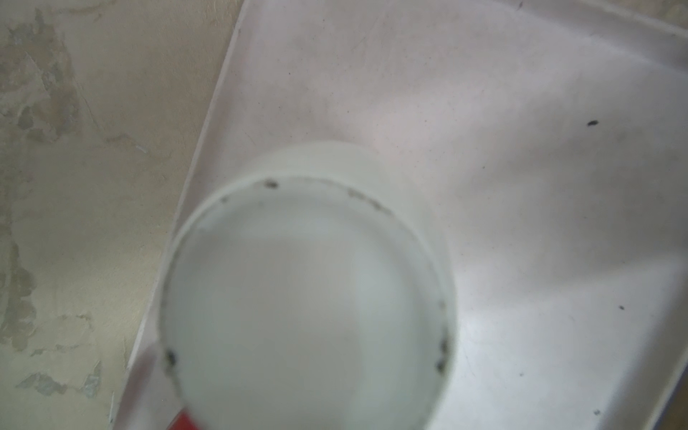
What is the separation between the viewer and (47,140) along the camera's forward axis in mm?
164

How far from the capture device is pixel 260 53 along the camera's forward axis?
5.57 inches

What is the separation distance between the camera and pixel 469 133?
0.433 ft

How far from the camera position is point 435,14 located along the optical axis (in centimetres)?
13.0

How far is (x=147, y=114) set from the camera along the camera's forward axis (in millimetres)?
155

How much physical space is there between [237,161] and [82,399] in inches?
7.75

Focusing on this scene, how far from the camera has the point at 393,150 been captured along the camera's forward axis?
13.7 cm

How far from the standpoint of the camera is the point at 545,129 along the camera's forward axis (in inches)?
5.03

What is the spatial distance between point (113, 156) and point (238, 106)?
9.3cm

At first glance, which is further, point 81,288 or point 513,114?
point 81,288

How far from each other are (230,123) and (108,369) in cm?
18.2

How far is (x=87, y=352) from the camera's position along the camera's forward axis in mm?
169

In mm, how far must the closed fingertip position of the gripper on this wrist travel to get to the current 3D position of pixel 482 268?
98

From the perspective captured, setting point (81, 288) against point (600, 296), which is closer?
point (600, 296)

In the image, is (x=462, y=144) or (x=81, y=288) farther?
(x=81, y=288)

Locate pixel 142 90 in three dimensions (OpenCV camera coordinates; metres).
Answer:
(-0.120, -0.070, 0.155)

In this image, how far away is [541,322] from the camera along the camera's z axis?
0.13 meters

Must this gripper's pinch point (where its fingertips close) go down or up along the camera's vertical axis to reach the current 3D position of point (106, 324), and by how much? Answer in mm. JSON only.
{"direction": "down", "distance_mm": 25}

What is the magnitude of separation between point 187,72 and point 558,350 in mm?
265

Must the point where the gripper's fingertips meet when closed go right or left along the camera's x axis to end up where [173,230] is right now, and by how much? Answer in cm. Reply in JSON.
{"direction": "left", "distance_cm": 10.0}

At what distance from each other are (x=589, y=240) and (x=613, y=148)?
4.6 centimetres

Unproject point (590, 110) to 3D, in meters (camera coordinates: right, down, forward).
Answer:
(0.135, -0.047, 0.125)

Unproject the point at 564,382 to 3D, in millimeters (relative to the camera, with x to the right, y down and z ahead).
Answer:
(130, 91, 134)

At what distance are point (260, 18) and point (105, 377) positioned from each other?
246mm

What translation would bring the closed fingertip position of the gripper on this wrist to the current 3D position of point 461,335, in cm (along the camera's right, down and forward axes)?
(7.7, 1.8, 4.4)
